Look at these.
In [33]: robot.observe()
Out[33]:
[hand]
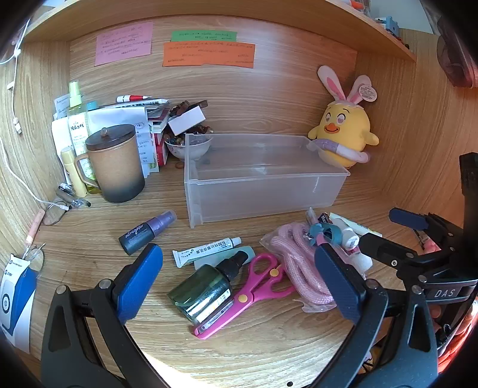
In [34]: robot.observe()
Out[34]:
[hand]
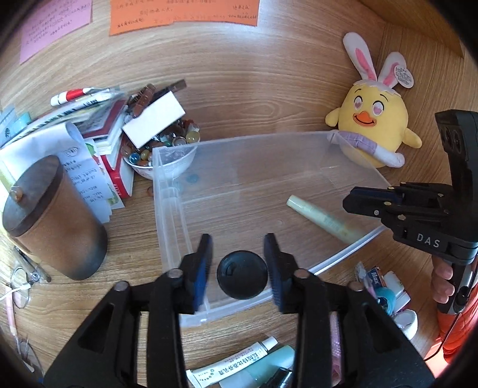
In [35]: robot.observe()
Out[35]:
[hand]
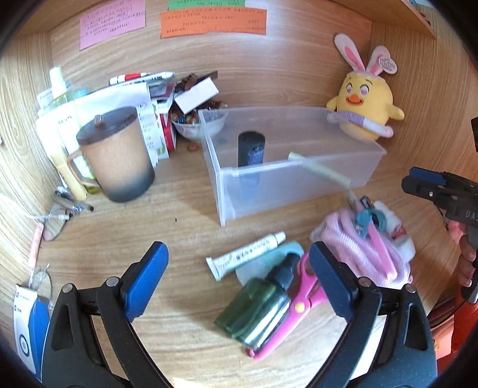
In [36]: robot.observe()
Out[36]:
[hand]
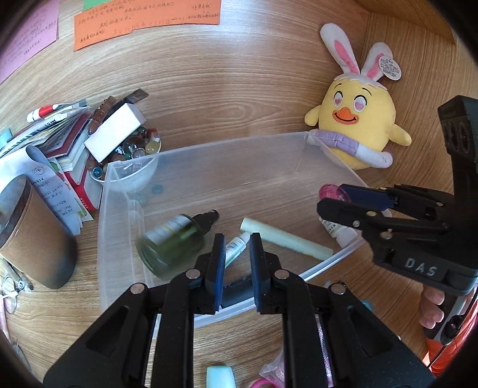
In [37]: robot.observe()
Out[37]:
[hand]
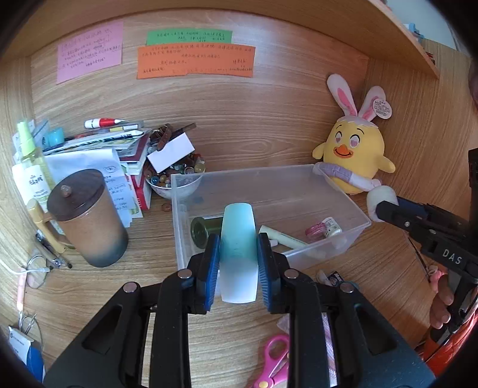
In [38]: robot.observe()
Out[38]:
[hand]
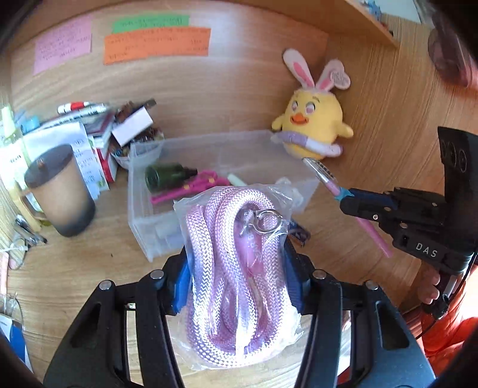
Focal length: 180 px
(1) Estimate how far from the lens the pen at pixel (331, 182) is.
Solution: 16.7 cm
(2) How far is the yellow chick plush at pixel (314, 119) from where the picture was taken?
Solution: 34.2 cm
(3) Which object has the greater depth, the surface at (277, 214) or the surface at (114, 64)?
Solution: the surface at (114, 64)
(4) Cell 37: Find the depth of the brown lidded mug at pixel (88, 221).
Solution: 15.0 cm
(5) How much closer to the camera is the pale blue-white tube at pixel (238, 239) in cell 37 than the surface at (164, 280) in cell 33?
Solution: 6.4 cm
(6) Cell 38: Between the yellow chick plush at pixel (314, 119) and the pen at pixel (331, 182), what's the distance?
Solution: 23.5 cm
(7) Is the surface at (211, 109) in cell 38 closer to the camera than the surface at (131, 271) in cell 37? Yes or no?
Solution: no
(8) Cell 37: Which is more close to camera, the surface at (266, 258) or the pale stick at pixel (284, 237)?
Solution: the surface at (266, 258)
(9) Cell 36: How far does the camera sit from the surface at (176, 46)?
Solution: 17.9 cm
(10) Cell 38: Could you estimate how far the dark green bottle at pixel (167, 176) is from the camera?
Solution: 26.1 cm
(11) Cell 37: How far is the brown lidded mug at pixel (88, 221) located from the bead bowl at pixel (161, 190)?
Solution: 13.7 cm
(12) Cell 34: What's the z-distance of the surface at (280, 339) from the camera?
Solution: 12.6 cm
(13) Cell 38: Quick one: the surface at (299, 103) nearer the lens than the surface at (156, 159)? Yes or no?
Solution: no
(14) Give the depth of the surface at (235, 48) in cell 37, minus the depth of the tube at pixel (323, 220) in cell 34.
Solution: 4.5 cm
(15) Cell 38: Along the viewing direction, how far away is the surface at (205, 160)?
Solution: 32.8 cm
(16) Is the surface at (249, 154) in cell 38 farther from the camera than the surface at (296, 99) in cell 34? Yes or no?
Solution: yes
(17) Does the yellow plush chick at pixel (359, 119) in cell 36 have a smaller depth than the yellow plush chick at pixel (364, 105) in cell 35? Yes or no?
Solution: yes
